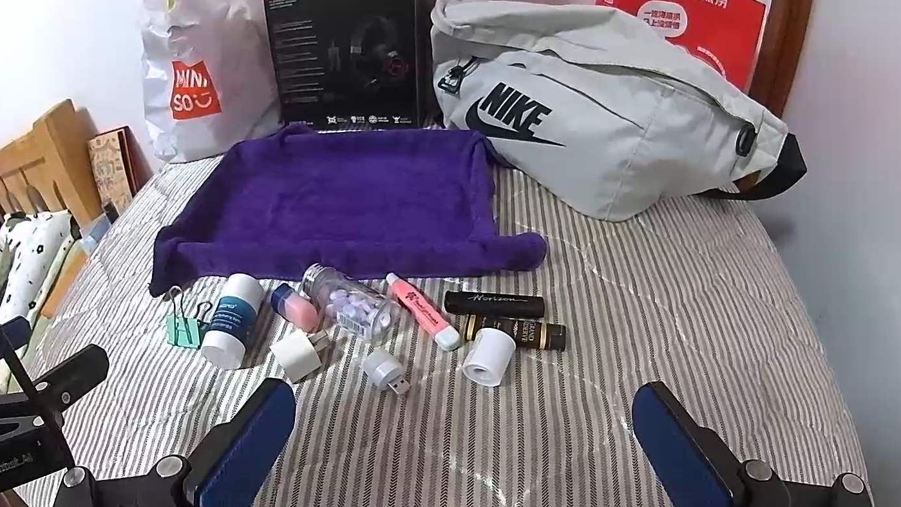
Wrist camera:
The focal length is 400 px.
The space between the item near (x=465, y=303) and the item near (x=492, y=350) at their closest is 32mm.
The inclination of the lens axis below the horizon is 44 degrees.
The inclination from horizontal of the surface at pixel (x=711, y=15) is 88 degrees.
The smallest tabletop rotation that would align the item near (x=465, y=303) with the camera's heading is 85 degrees.
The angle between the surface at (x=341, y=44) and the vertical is 1 degree.
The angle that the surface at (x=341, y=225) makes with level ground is 1 degree.
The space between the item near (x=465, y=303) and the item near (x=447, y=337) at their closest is 9mm.
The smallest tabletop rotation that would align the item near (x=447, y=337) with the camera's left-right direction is 51 degrees.
